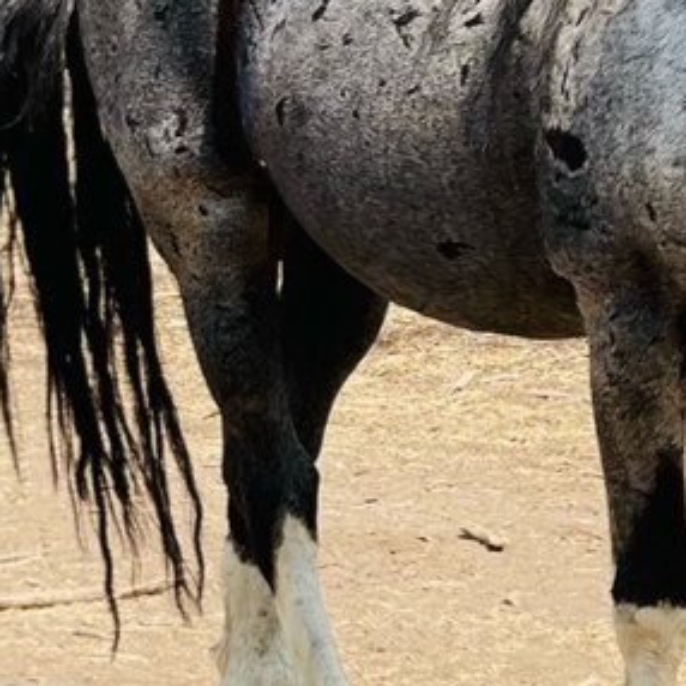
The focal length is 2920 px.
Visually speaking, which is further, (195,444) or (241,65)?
(195,444)

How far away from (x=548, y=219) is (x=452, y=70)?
0.37 meters

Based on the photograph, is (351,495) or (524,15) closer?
(524,15)

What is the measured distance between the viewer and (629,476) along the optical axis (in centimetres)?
424

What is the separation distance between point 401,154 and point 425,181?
0.06 meters

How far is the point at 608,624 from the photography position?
603 centimetres

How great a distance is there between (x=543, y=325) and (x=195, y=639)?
67.2 inches

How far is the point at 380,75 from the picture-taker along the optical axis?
4.61 metres

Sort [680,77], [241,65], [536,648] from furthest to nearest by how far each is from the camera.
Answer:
[536,648] → [241,65] → [680,77]

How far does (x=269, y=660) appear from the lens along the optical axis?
5.13 m

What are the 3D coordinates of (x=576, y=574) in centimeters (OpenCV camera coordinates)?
(50, 49, 625)

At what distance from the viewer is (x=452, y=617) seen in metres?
6.04

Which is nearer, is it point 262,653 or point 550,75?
point 550,75

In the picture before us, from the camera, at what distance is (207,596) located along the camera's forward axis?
21.0 feet

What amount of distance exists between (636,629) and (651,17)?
0.89 meters

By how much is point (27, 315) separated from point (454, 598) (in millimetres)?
1272

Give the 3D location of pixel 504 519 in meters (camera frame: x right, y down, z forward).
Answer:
(0.34, 0.37, 6.20)

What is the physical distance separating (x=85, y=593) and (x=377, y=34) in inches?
79.1

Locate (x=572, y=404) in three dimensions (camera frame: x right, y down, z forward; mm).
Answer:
(454, 122, 5791)

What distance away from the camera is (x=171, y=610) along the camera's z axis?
6237mm

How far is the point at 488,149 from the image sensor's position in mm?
4399

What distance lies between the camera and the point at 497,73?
4.36 m

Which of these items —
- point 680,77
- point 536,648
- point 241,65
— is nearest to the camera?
point 680,77
